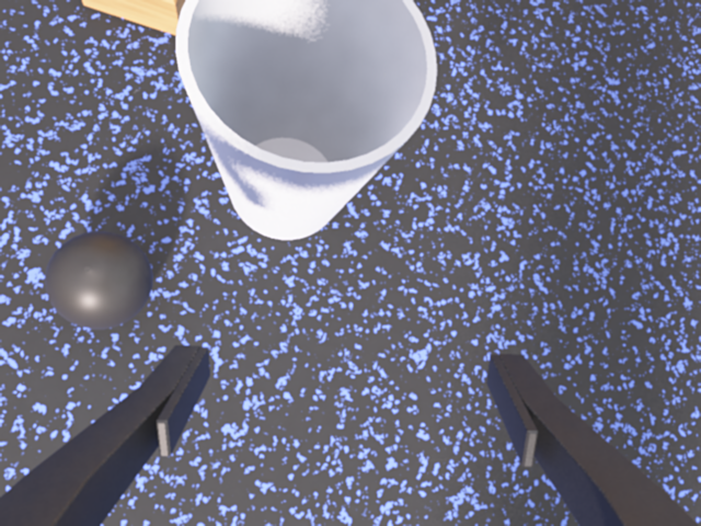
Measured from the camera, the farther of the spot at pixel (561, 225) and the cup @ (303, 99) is the spot at pixel (561, 225).
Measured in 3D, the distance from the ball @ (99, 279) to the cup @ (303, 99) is 11.4 cm.
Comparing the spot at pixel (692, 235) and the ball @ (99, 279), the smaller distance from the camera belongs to the ball @ (99, 279).
